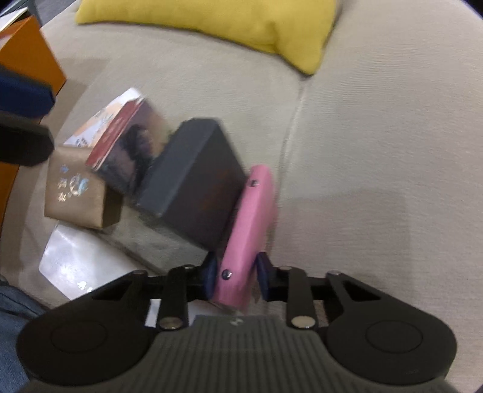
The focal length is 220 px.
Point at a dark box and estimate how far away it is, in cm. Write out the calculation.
Location: (193, 178)
Edges: (171, 230), (225, 133)
Span in the image = sqrt((225 - 171)**2 + (230 - 133)**2) = 111 px
Real span ~ 7.1 cm
Depth = focal length * real span / span in the image = 220 * 7.1 / 111 = 14.1 cm
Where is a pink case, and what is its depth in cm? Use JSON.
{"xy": [250, 229], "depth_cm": 13.3}
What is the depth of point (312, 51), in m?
0.248
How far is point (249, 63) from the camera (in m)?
0.252
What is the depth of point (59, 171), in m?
0.128
